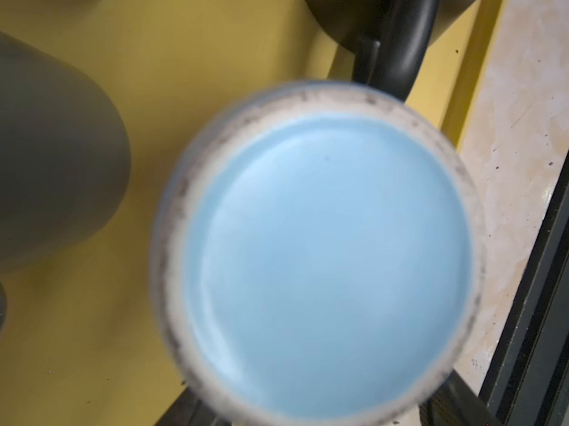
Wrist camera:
Please say distance from gripper finger tip until the black mug located at (6, 141). Roughly is fine. 102 millimetres
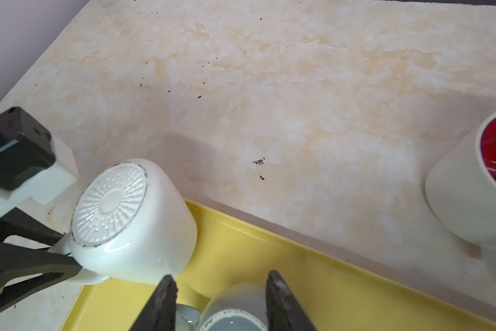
Please say distance from gripper finger tip until the white mug located at (490, 212). Roughly is fine. 202 millimetres
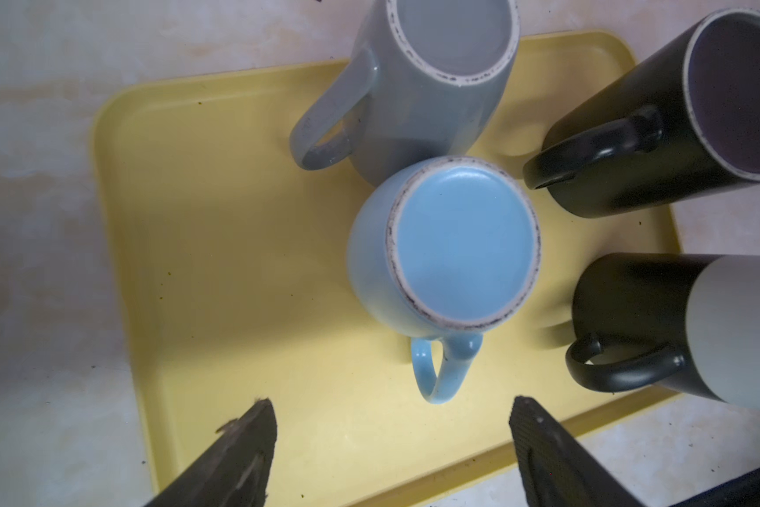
Please say distance from gripper finger tip until the yellow tray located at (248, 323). Roughly is fine. 124 millimetres
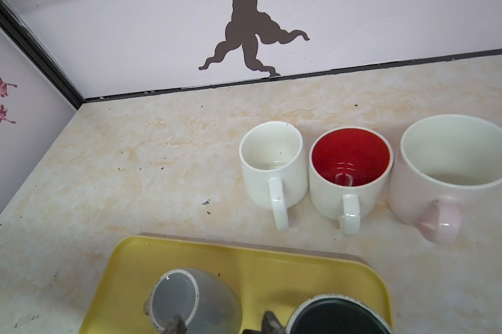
Please say distance from gripper finger tip until the white mug located at (458, 156). Roughly is fine. 304 millimetres
